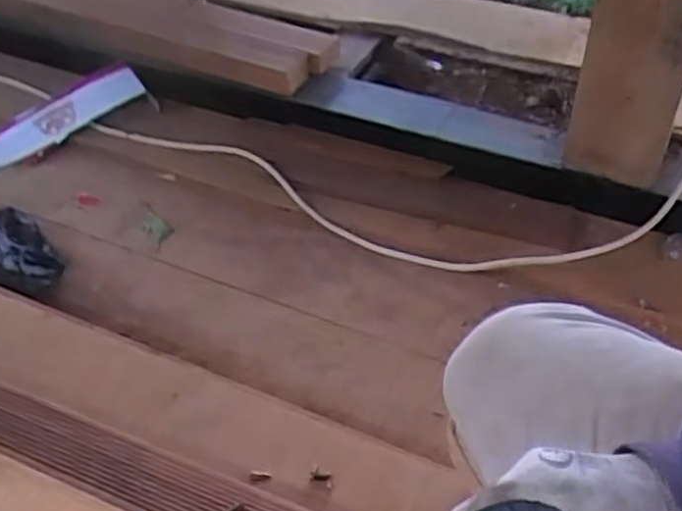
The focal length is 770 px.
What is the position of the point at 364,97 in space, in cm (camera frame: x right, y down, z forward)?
(4.0, -25.8, 127.3)

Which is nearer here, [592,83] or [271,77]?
[592,83]

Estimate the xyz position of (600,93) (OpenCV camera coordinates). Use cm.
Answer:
(35.2, -22.1, 102.8)

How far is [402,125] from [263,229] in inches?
10.99

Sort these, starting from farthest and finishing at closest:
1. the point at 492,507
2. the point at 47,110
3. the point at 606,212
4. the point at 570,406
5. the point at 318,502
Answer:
1. the point at 47,110
2. the point at 606,212
3. the point at 318,502
4. the point at 570,406
5. the point at 492,507

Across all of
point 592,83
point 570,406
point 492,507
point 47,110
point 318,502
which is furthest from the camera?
point 47,110

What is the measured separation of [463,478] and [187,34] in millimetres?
950

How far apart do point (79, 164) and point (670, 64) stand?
3.118 feet

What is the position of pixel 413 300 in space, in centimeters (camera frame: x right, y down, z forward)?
(10.3, 6.4, 108.4)

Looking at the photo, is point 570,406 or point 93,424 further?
point 93,424

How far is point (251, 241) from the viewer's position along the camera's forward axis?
3.910ft

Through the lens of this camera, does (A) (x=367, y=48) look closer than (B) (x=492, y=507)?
No

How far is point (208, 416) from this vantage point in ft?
2.706

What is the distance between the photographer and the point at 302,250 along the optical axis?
3.824 ft

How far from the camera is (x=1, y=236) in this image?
1114 mm

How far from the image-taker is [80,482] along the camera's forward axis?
0.743 m

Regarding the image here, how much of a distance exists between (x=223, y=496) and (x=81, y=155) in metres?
0.836

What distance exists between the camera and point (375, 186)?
3.947ft

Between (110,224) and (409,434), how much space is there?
596 millimetres

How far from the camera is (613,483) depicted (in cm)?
33.1

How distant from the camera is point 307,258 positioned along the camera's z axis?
115.2 cm

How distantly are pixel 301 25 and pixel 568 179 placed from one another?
57.9 centimetres

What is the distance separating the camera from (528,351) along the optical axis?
0.526 meters
